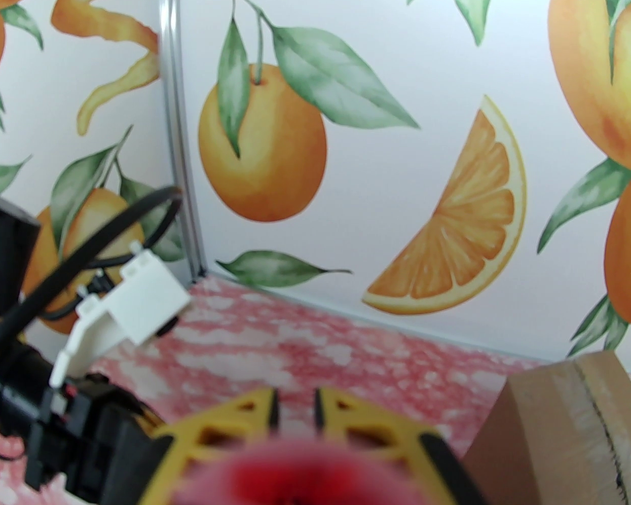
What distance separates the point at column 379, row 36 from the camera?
14.7in
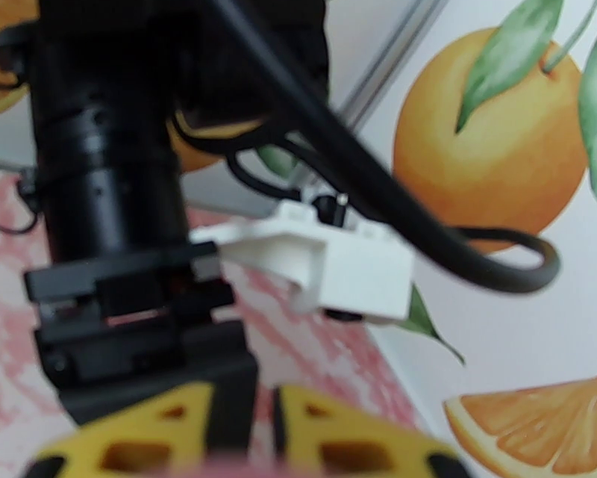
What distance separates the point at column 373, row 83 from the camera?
25.9in
